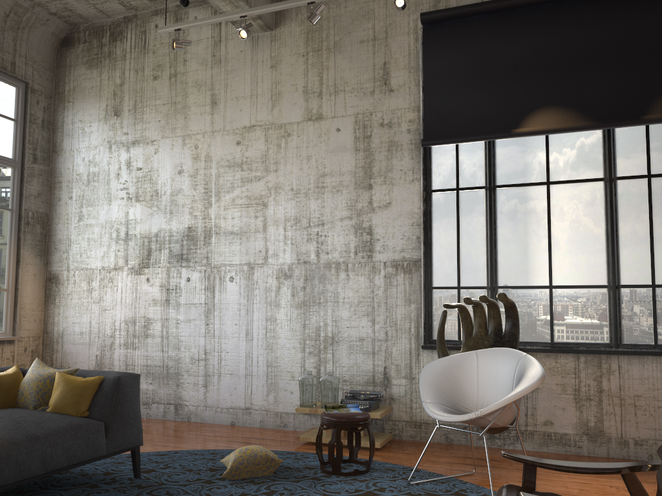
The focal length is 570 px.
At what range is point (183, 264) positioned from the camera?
7.03 meters

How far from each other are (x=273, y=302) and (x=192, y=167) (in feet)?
6.66

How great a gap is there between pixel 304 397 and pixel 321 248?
5.43ft

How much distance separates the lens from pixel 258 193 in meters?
6.75

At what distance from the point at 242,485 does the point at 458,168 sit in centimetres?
378

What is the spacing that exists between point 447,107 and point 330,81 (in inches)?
55.4

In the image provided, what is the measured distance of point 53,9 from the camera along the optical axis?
7.54 m

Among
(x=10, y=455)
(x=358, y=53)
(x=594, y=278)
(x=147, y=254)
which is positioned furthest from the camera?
(x=147, y=254)

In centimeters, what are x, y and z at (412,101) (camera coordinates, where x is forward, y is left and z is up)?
(617, -88, 178)

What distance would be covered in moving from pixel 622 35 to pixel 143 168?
5.61m

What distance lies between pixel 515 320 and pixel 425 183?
180 cm

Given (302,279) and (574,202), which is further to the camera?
(302,279)

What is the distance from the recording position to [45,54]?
7906 millimetres

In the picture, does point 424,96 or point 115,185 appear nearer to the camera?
point 424,96

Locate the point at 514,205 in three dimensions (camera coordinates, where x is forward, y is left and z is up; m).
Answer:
(5.81, -1.86, 0.62)

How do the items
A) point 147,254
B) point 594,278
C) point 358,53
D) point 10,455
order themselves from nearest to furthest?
point 10,455
point 594,278
point 358,53
point 147,254

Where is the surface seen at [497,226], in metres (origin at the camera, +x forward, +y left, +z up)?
(5.85, -1.70, 0.41)

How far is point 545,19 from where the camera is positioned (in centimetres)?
571

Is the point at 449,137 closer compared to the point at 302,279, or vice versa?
the point at 449,137

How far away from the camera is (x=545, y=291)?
5638mm

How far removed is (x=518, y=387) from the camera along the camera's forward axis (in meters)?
3.97

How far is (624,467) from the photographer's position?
9.27 ft

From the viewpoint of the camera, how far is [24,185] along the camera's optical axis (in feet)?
24.8
